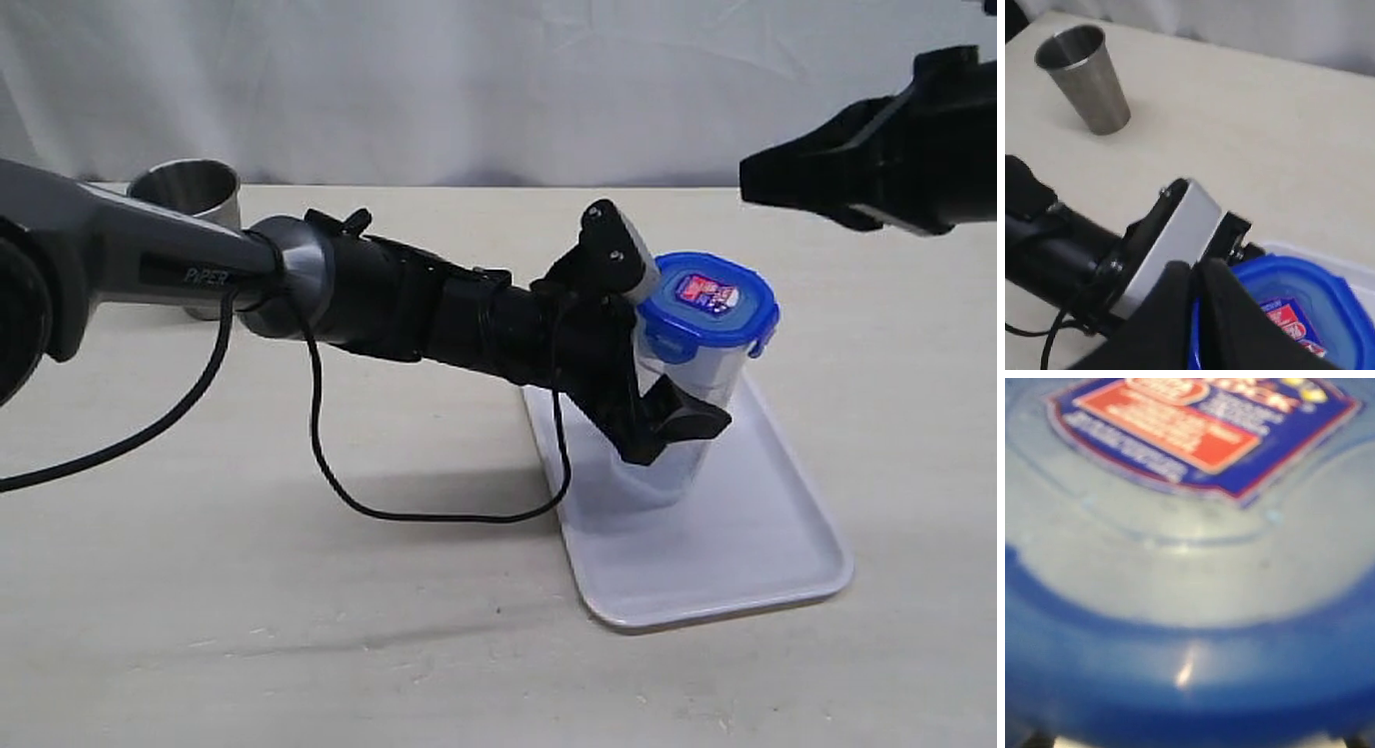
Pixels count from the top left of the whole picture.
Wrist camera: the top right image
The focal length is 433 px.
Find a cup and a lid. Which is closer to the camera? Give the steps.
Cup: at (1087, 78), depth ≈ 51.6 cm
Lid: at (1322, 305), depth ≈ 21.4 cm
Compare the depths: 21.4 < 51.6
Answer: lid
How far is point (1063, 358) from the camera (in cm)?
41.3
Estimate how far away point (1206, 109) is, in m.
0.580
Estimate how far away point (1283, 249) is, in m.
0.420
